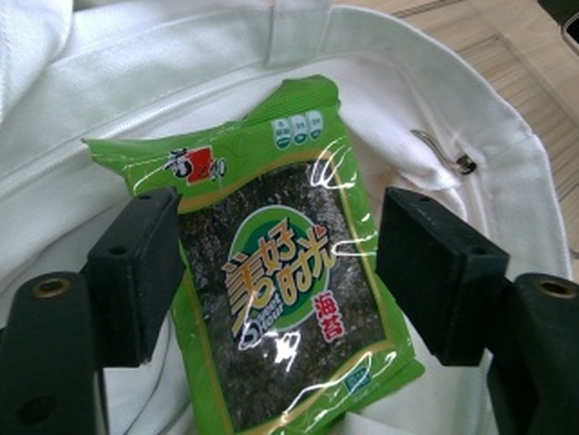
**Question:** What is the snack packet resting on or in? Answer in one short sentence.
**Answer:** The packet is lying in white fabric that looks like an open bag.

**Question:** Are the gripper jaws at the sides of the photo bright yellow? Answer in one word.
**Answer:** Black

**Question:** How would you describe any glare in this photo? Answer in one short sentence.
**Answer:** Bright white reflections show on the shiny plastic wrapping.

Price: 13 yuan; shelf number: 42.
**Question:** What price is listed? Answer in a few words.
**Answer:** 13 yuan

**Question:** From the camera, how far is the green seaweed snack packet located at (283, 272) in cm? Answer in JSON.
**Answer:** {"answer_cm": 15.8}

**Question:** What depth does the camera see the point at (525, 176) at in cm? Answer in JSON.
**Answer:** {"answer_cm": 17.6}

